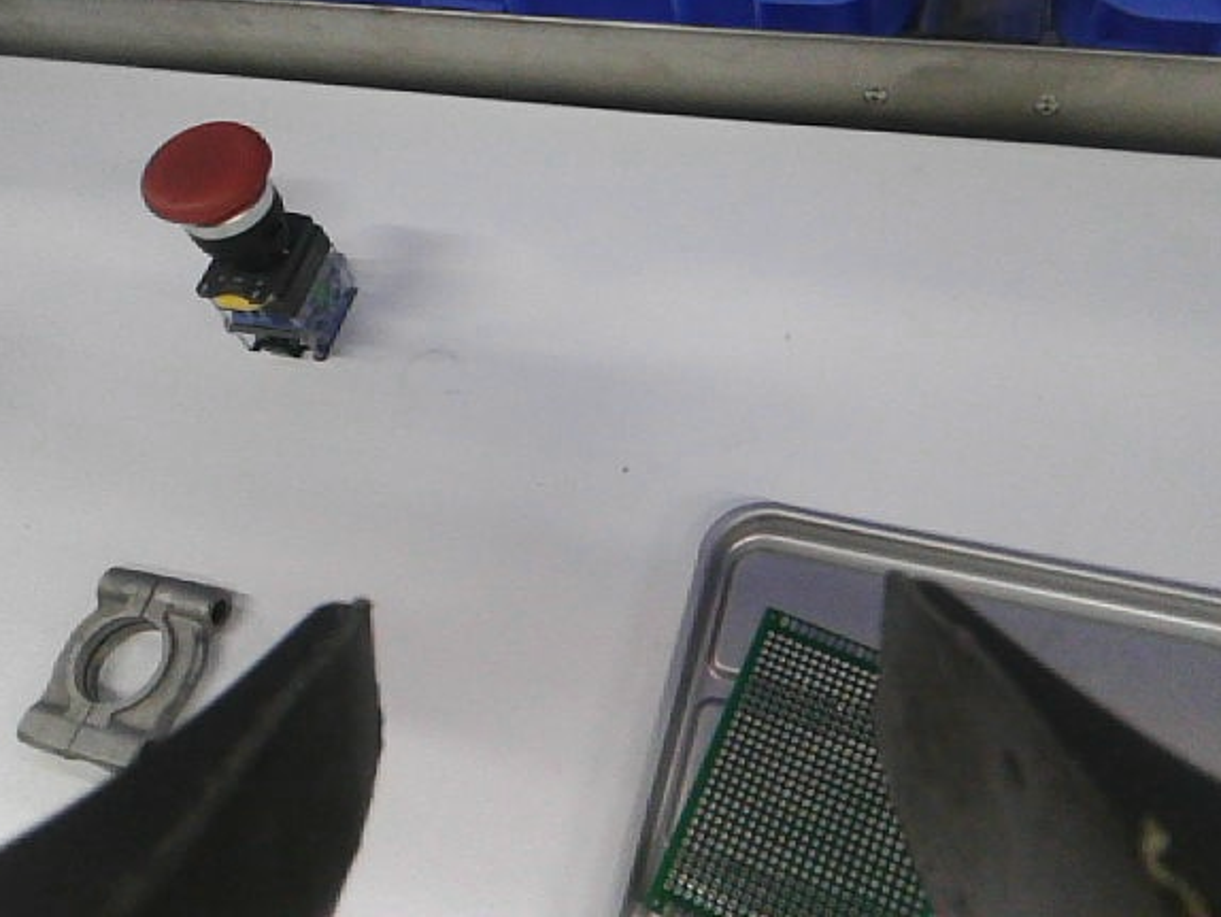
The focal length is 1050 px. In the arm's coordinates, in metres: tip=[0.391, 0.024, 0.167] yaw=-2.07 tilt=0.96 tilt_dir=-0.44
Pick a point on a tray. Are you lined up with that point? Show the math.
Tray: pixel (954, 558)
Where the gripper would land if it went straight down: (691, 899)
Error right in the image ≈ 0.074 m
Error up in the image ≈ 0.078 m
Image right, in the arm's axes = (cos(yaw), sin(yaw)) = (cos(-2.07), sin(-2.07)) = (-0.479, -0.878)
Image up, in the arm's axes = (-sin(yaw), cos(yaw)) = (0.878, -0.479)
Move = error right × image right + error up × image up = 0.074 × (-0.479, -0.878) + 0.078 × (0.878, -0.479) = (0.033, -0.102) m
Goal = tip + move = (0.391, 0.024) + (0.033, -0.102) = (0.424, -0.078) m
Length of the move = √(0.033² + (-0.102)²) = 0.107 m
Lined up (within 0.02 m)? 0.107 ≥ 0.02, so no
